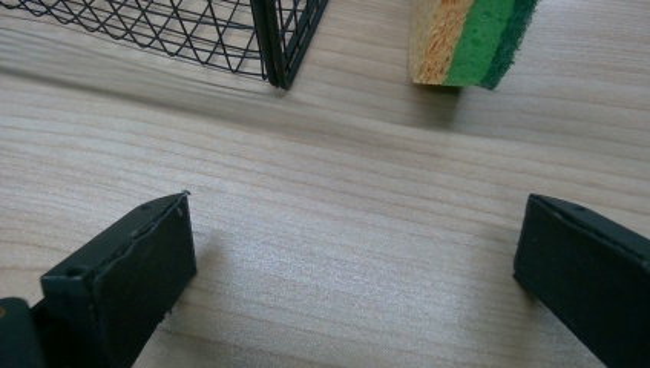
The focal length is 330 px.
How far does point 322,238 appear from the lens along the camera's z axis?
0.10 meters

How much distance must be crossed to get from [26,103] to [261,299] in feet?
0.38

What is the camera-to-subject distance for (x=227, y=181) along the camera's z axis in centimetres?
10.7

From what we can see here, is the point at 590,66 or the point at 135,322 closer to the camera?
the point at 135,322

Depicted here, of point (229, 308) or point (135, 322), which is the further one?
point (229, 308)

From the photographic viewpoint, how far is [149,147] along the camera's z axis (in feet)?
0.37

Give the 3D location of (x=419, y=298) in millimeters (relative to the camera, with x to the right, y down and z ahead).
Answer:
(26, 31, 91)

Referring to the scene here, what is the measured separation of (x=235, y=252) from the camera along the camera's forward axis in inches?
3.82

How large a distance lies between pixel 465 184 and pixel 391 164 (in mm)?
24

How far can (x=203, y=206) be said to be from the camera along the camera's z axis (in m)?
0.10

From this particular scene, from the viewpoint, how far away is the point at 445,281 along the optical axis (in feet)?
0.30

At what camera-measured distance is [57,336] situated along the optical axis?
0.05 meters

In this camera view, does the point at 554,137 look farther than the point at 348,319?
Yes

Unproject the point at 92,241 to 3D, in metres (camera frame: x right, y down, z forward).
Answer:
(-0.042, 0.011, 0.060)

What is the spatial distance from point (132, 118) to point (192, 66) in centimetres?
3.1

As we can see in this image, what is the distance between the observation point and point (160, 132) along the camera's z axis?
116 millimetres

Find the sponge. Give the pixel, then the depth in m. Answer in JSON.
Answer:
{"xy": [468, 39], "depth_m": 0.092}

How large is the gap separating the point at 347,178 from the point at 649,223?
0.301 ft
